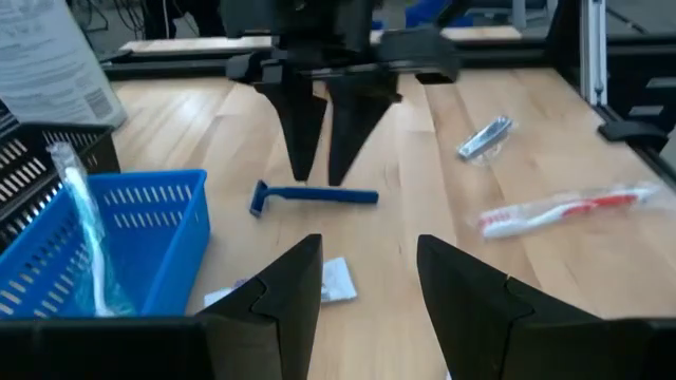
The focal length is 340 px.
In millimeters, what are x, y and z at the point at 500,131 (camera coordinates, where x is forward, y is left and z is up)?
(372, -174, 67)

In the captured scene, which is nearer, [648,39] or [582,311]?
[582,311]

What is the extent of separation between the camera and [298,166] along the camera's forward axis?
264 millimetres

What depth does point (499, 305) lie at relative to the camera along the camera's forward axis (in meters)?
0.06

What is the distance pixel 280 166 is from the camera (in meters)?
0.36

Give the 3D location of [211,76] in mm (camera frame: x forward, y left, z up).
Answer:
(540, 205, 185)

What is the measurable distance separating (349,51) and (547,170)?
0.24m

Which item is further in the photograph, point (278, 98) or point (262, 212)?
point (262, 212)

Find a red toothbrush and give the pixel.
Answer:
[560, 209]

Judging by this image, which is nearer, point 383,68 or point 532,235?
point 383,68

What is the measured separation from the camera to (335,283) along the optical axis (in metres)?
0.24

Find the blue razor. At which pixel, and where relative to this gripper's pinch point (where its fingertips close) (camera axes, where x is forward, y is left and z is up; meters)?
[314, 195], offset (0.202, 0.034, 0.017)

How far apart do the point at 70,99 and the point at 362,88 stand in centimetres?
36.1

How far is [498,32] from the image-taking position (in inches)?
24.08

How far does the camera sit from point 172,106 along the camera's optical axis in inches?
18.74

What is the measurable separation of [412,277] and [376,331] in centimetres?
5.1

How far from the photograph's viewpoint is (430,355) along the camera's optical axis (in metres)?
0.21

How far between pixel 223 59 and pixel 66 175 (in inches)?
14.83

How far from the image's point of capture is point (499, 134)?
1.220ft
